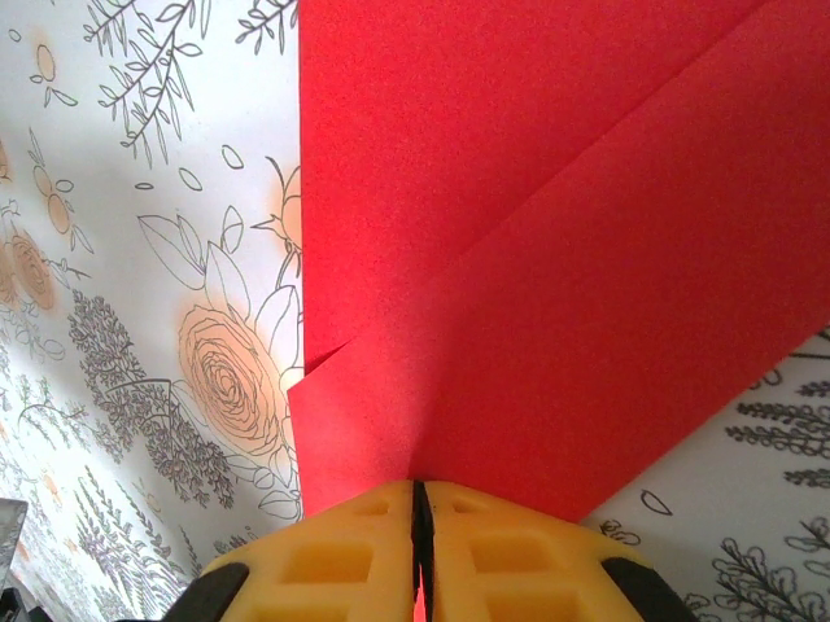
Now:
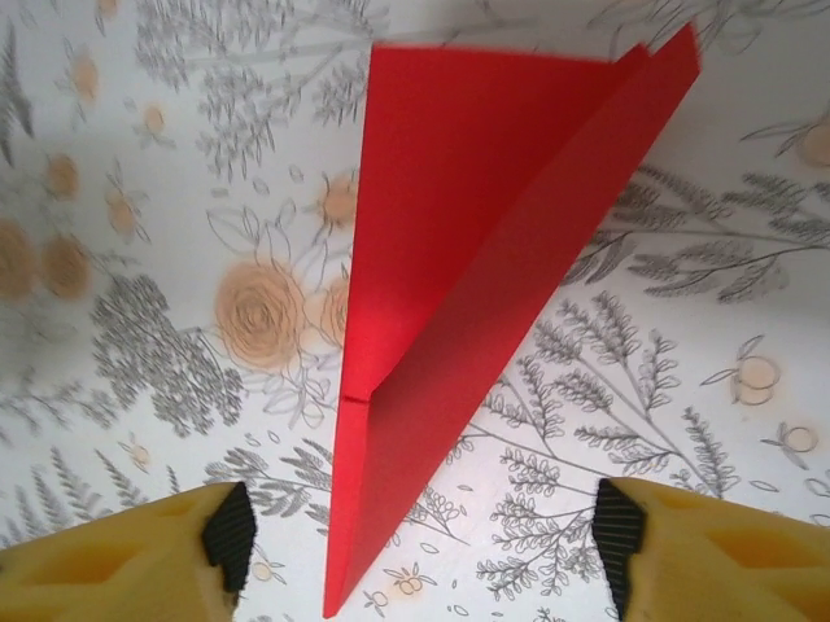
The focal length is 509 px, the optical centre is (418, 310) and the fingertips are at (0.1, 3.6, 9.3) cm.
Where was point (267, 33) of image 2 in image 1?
out of view
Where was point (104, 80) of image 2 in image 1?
out of view
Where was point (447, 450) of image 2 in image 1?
out of view
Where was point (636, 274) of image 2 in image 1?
out of view
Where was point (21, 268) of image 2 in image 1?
[3, 268]
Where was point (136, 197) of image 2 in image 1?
[63, 186]
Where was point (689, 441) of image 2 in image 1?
out of view
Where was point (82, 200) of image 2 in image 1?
[17, 184]
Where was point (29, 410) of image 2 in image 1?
[57, 421]
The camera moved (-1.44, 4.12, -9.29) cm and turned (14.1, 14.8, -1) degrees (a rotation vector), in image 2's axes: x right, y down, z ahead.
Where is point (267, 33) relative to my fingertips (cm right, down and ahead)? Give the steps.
Match in image 1: out of view, so can't triangulate
Depth by eye ≈ 17.6 cm
Right of the camera = (x − centre x) × depth / focal length = (267 − 418) × 17.6 / 509 = -5.2 cm
Down from the camera = (y − centre y) × depth / focal length = (33 − 310) × 17.6 / 509 = -9.6 cm
Offset = (right, down, depth) − fingertips = (-5.2, -9.6, 17.6) − (0.1, 3.6, 9.3) = (-5.3, -13.2, 8.3) cm
If I closed now, would that point be between the fingertips? no
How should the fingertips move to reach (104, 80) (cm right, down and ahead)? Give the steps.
Match in image 1: out of view, so can't triangulate
Depth by eye ≈ 20.5 cm
Right of the camera ≈ -12.9 cm
Down from the camera ≈ -9.4 cm
Offset = (right, down, depth) − fingertips = (-12.9, -9.4, 20.5) − (0.1, 3.6, 9.3) = (-13.0, -13.0, 11.2) cm
If I closed now, would that point be between the fingertips? no
